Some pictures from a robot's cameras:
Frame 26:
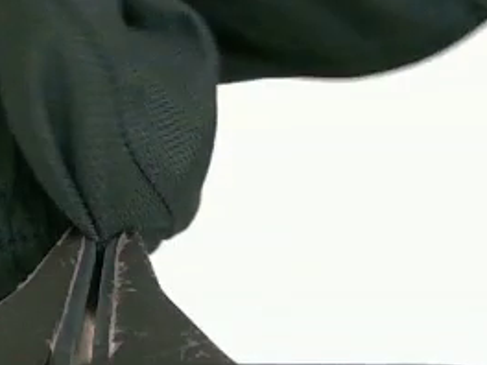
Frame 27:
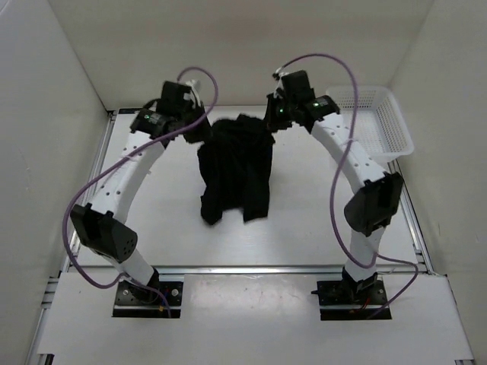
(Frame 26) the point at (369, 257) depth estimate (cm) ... 60.8
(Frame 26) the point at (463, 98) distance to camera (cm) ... 64.7
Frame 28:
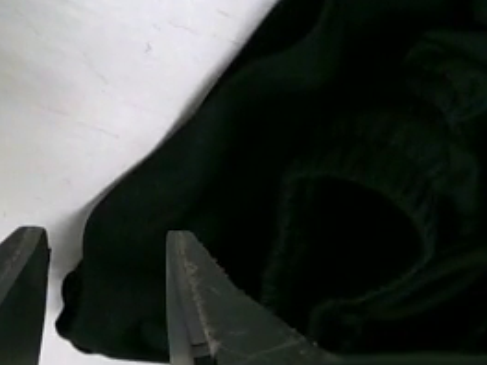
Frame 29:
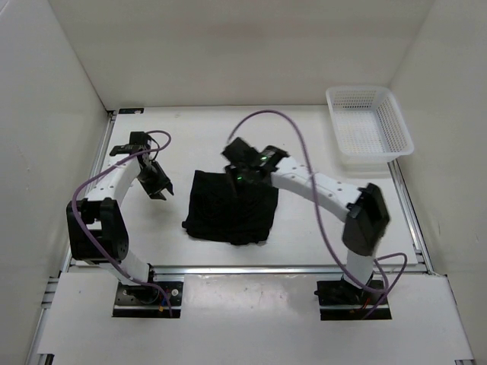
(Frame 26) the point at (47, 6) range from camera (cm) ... 15.1
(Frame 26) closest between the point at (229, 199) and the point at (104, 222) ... point at (104, 222)
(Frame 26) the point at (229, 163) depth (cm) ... 51.0
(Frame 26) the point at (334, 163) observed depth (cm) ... 57.0
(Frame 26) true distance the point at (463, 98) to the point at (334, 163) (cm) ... 15.0
